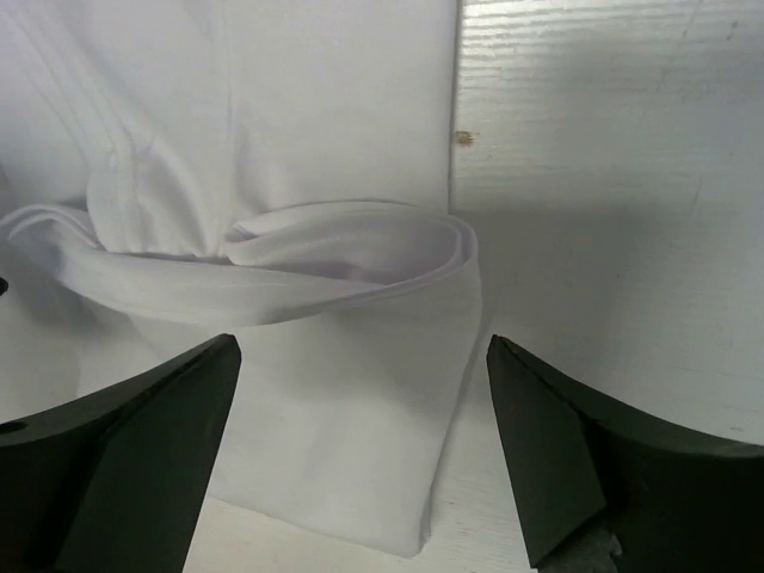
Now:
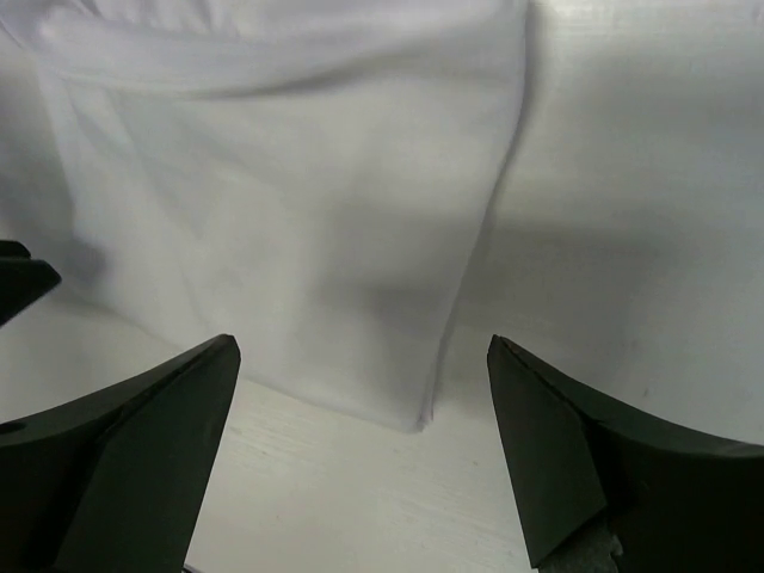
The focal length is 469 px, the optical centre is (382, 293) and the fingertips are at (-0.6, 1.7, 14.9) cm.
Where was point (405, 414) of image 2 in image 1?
[406, 532]
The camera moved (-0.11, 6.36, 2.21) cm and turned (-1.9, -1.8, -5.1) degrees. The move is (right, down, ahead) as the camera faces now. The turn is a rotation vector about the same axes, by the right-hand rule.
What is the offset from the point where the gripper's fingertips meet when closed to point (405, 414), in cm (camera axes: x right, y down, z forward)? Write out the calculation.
Match in image 1: (406, 532)
Lens distortion: small
With the camera's turn undone = (406, 532) rotated by (1.9, 1.8, 5.1) degrees = (400, 515)
Disparity in y = 515 − 414 = 101 px
Pixels from centre = 515 − 293 = 222 px
Depth = (focal length × move down − pixels from centre × move ahead) ÷ disparity = (469 × 6.36 − 222 × 2.21) ÷ 101 = (2982.84 − 490.62) ÷ 101 = 2492.22 ÷ 101 = 24.7 cm
Right of the camera = (x − centre x) × depth ÷ focal length = (405 − 382) × 24.7 ÷ 469 = 1.2 cm
Down from the camera = (y − centre y) × depth ÷ focal length = (414 − 293) × 24.7 ÷ 469 = 6.4 cm
From the fingertips = (right, down, depth) − fingertips = (1.2, 6.4, 24.7) − (-0.6, 1.7, 14.9) = (1.8, 4.7, 9.8) cm
Would closing now pinch that exact spot? no
